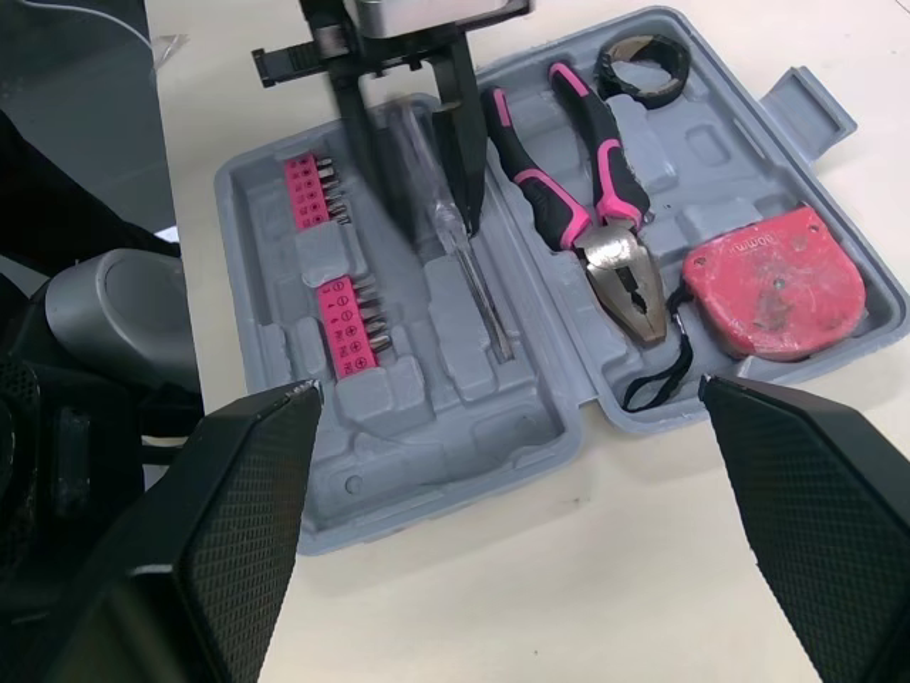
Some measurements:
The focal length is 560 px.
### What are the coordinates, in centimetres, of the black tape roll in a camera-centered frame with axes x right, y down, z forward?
(10.2, -14.6, 27.8)

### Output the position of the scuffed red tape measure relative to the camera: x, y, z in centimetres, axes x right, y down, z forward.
(12.2, -2.1, 21.1)

